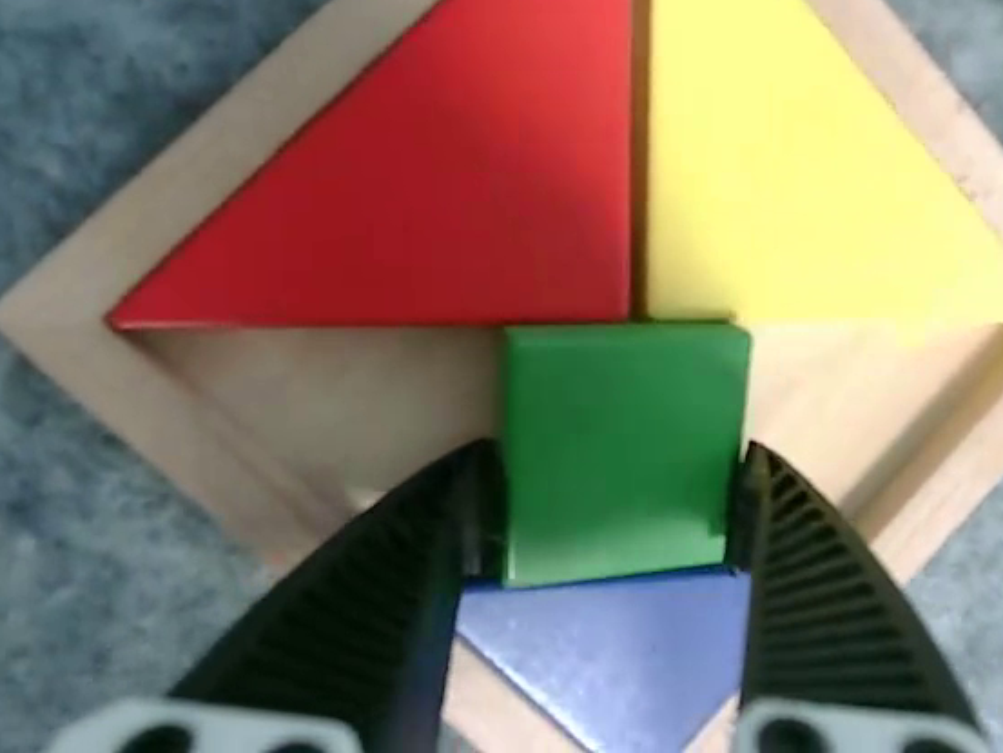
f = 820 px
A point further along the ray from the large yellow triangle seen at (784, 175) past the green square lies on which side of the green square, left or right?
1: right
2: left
2
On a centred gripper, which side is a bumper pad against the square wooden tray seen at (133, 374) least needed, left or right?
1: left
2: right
2
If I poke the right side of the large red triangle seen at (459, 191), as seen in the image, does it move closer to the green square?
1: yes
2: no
2
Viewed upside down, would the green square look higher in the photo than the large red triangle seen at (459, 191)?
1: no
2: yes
2
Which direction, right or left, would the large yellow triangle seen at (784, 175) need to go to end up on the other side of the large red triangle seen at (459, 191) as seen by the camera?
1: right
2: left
2
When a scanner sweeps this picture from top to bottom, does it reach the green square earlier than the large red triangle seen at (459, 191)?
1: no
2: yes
1
